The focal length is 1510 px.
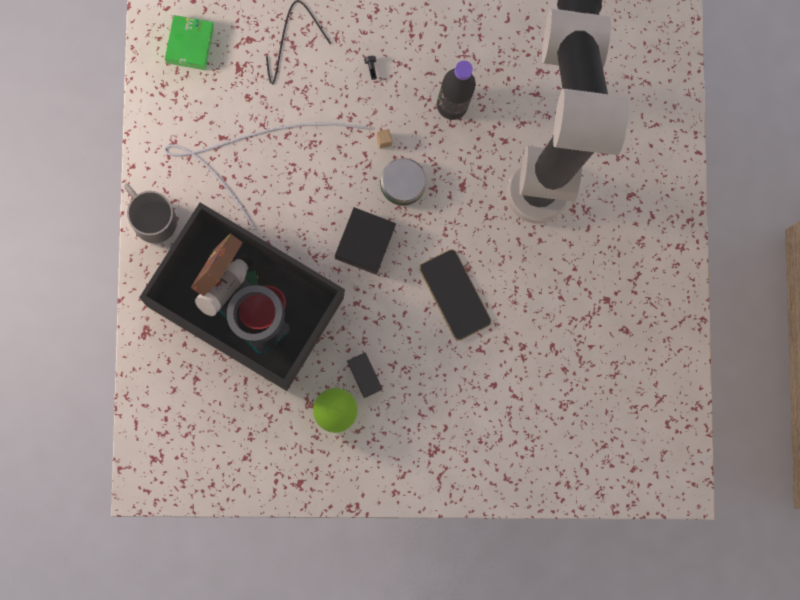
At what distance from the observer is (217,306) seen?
2.645 m

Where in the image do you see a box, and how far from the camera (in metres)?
(189, 42), 2.792 metres

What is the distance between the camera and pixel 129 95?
2.803m

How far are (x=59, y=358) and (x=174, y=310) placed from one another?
29.78 inches

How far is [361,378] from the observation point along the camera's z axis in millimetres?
2733

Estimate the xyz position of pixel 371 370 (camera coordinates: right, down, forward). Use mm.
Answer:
(-52, 128, 2736)

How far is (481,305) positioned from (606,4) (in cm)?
63.3

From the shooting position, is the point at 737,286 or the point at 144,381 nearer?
the point at 144,381

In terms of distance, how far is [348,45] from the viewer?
111.79 inches

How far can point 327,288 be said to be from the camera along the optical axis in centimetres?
270.2

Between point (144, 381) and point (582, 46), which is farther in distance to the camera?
point (144, 381)

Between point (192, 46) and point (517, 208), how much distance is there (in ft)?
2.208

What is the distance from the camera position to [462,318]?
2.770m

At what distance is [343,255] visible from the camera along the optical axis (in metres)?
2.741

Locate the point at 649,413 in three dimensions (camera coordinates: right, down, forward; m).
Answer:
(0.460, 0.209, 2.773)

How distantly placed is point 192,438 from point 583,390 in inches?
28.33

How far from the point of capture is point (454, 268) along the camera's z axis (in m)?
2.782
